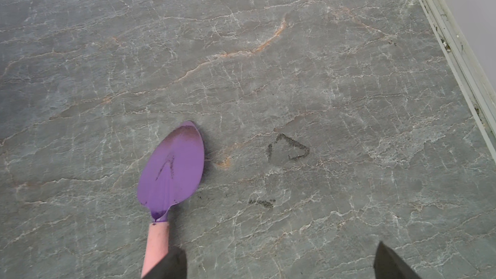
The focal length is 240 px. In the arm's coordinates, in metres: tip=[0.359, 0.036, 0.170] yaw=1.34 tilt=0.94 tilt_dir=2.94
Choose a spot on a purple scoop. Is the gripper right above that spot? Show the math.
Purple scoop: pixel (173, 170)
Spot straight below the gripper: (283, 257)
Error right in the picture: about -0.110 m
Error up in the picture: about 0.075 m
Picture right, in the arm's axes = (cos(yaw), sin(yaw)) = (cos(1.34), sin(1.34)) = (0.229, 0.973)
Picture up, in the arm's axes = (-sin(yaw), cos(yaw)) = (-0.973, 0.229)
Move = error right * picture right + error up * picture up = -0.110 * (0.229, 0.973) + 0.075 * (-0.973, 0.229) = (-0.098, -0.090) m
Goal = tip + move = (0.359, 0.036) + (-0.098, -0.090) = (0.261, -0.054) m
Distance to move = sqrt((-0.098)^2 + (-0.090)^2) = 0.133 m
Lined up (within 0.02 m)? 0.133 >= 0.02, so no
